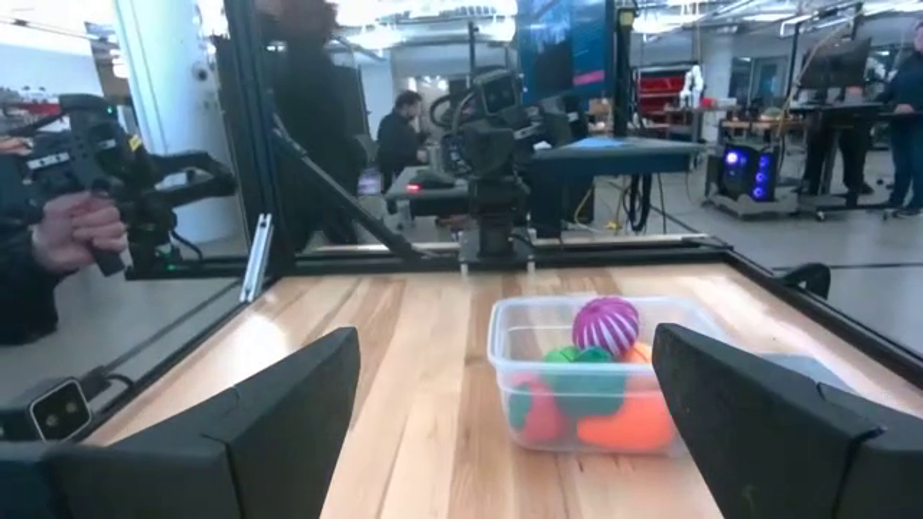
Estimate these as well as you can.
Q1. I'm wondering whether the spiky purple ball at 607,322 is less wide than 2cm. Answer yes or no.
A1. No.

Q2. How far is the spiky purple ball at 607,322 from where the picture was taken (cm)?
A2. 36.7cm.

